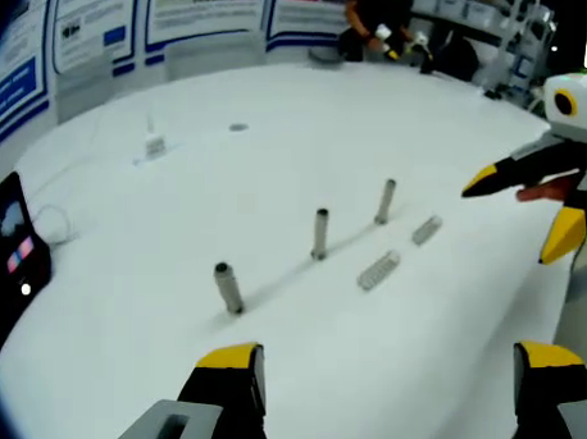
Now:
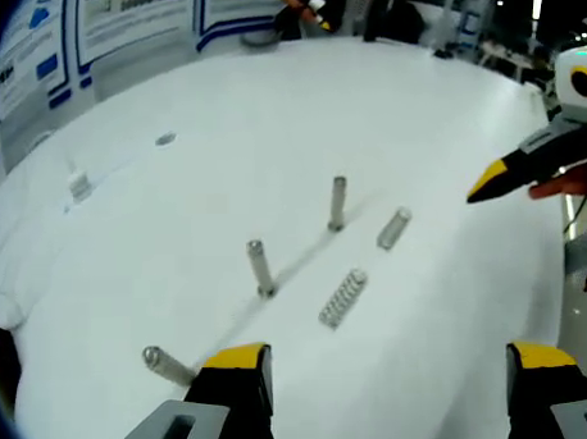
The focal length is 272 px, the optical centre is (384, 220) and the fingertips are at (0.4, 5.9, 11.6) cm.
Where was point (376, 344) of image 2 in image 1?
[398, 321]
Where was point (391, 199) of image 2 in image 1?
[428, 207]
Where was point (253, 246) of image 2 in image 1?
[319, 212]
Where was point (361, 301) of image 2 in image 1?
[392, 277]
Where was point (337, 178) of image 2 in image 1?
[388, 180]
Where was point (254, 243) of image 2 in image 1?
[320, 211]
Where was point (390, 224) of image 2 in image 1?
[424, 226]
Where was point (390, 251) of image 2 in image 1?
[420, 247]
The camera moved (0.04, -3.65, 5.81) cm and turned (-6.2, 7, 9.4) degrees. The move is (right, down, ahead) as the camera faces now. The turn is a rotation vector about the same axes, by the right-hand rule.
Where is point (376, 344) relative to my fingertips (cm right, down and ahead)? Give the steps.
In image 1: (398, 321)
Lens distortion: too large to triangulate
Depth ~ 18.7 cm
Right of the camera ~ -0.7 cm
Down from the camera ~ 9.3 cm
From the fingertips = (right, down, depth) - fingertips = (-0.7, 9.3, 18.7) - (0.4, 5.9, 11.6) = (-1.1, 3.4, 7.1) cm
Is that point where the fingertips would close? no
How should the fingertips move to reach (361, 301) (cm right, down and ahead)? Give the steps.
In image 1: (392, 277)
Lens distortion: small
With the camera's turn undone = (392, 277) rotated by (6.2, -7, -9.4) degrees = (366, 248)
Parallax in y = 248 - 301 = -53 px
Pixels from centre = 248 - 220 = 28 px
Depth = (focal length * move down - pixels from centre * move ahead) / parallax = (272 * (-3.65) - 28 * 5.81) / (-53) = (-992.8 - 162.68) / (-53) = -1155.48 / (-53) = 21.8 cm
Right of the camera ~ -2.0 cm
Down from the camera ~ 6.8 cm
From the fingertips = (right, down, depth) - fingertips = (-2.0, 6.8, 21.8) - (0.4, 5.9, 11.6) = (-2.4, 0.9, 10.2) cm
Is that point where the fingertips would close? no
